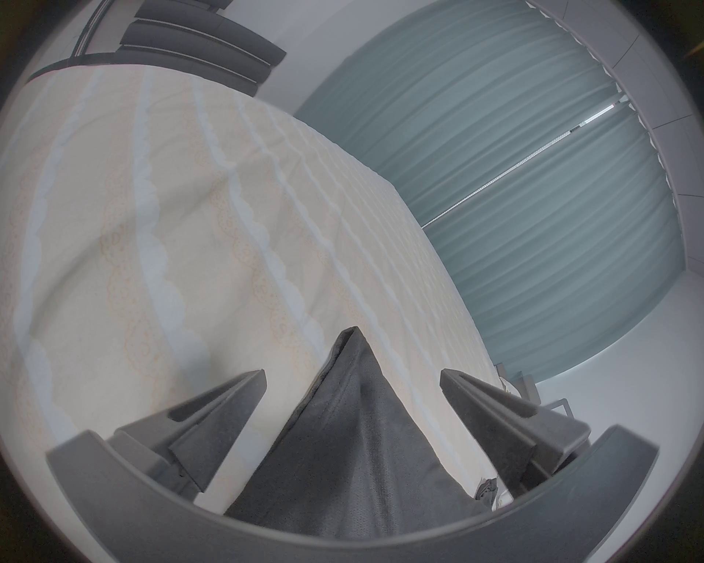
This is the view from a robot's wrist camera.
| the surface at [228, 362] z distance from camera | 82 millimeters |
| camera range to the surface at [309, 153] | 303 millimeters |
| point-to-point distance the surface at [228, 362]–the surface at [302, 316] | 59 millimeters |
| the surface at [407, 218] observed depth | 758 millimeters |
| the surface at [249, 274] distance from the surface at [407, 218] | 755 millimeters |
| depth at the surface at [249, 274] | 115 millimeters |
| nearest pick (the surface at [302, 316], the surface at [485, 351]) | the surface at [302, 316] |
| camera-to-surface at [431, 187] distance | 1177 millimeters |
